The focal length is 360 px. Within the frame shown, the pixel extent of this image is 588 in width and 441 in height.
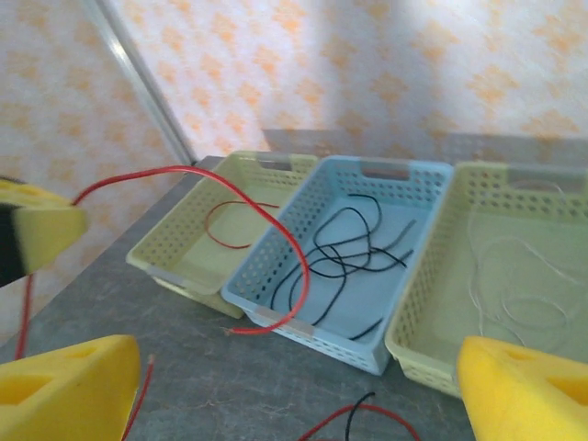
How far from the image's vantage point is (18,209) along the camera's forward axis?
0.169 meters

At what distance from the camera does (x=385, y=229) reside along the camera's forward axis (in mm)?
547

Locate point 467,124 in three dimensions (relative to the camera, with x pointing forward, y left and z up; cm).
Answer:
(51.8, -24.6, 13.5)

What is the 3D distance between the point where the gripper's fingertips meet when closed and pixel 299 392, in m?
0.356

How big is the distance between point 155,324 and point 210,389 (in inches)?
6.33

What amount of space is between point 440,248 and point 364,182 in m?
0.181

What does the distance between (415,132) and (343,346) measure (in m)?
0.374

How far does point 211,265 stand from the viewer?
0.606 meters

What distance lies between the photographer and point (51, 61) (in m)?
0.684

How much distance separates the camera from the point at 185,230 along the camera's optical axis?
0.639m

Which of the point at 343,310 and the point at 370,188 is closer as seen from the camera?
the point at 343,310

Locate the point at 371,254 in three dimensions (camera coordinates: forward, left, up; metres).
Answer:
(0.519, -0.107, -0.054)

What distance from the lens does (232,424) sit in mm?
405

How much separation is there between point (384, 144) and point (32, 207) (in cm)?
53.8

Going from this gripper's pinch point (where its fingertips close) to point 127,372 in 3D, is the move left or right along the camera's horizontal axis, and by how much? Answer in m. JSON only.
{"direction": "left", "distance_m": 0.042}

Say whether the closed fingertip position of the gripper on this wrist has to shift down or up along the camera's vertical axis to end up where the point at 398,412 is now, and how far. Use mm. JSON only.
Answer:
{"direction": "down", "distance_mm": 164}

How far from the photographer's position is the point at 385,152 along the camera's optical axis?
0.630 meters

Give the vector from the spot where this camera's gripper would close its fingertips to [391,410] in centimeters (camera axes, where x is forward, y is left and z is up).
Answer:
(27.4, -9.7, -16.3)

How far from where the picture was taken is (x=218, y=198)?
69.1cm

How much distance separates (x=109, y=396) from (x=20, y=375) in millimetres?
18

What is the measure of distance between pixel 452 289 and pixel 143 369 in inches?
16.81

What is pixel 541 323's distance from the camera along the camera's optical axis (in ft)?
1.247

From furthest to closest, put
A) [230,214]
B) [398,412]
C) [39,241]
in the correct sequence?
1. [230,214]
2. [398,412]
3. [39,241]

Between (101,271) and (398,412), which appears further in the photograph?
(101,271)

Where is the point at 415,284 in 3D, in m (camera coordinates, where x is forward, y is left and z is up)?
(0.384, -0.126, -0.072)

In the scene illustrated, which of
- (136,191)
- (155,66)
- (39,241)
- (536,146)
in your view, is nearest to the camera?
(39,241)

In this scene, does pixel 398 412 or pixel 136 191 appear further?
pixel 136 191
